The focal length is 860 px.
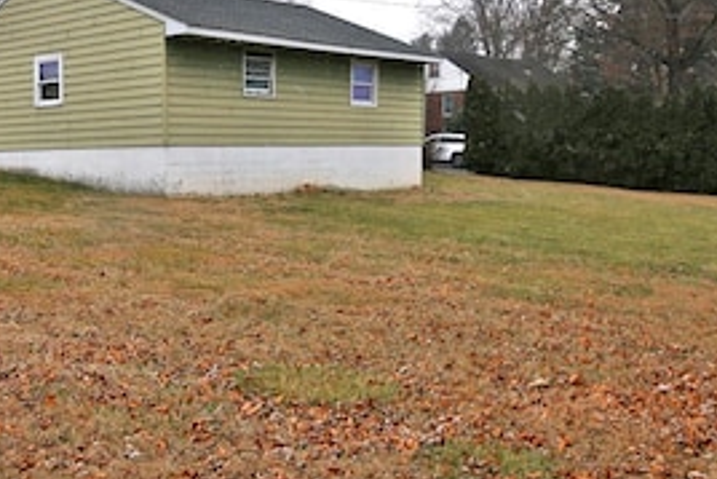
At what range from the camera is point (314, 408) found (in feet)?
16.6

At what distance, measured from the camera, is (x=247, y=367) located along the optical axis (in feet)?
18.8

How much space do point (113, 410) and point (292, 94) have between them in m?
13.4

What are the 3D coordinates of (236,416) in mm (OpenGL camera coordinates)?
(-698, -991, -4839)

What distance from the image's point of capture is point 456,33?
175 feet

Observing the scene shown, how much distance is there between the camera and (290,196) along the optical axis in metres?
16.9

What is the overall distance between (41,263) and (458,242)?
577 centimetres

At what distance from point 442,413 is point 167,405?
159cm

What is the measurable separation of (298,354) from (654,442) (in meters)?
2.31

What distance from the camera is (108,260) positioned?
9117 mm

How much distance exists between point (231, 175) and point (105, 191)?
7.83ft

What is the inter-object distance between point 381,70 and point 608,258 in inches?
395

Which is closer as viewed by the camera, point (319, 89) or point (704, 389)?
point (704, 389)

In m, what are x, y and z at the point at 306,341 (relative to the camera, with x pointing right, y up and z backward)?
(-0.41, -0.75, -6.47)

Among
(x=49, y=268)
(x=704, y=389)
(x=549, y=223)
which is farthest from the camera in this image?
(x=549, y=223)

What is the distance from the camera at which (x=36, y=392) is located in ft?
16.1

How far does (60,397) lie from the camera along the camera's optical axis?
4.86m

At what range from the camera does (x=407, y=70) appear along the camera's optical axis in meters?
21.1

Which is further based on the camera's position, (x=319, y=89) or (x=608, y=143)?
(x=608, y=143)

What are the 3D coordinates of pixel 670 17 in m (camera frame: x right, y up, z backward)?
(10.15, 7.44, -30.46)

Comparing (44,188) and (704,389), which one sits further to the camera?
(44,188)

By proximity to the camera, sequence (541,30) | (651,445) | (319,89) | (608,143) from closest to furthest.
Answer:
(651,445) < (319,89) < (608,143) < (541,30)

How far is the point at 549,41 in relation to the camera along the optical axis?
48.4m
